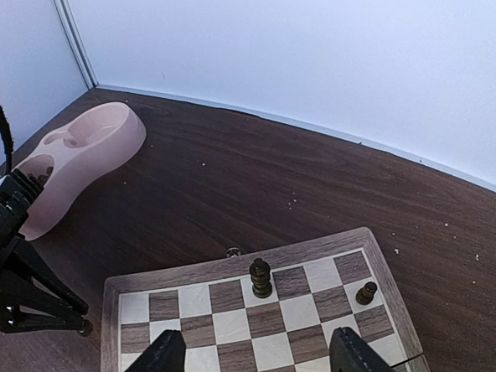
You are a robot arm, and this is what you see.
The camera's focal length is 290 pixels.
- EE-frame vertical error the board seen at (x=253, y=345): Down: 11.9 cm
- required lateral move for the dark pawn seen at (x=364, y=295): Right
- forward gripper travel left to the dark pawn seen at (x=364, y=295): 10.3 cm
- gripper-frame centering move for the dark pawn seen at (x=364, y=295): Right: 9.3 cm; down: 8.0 cm
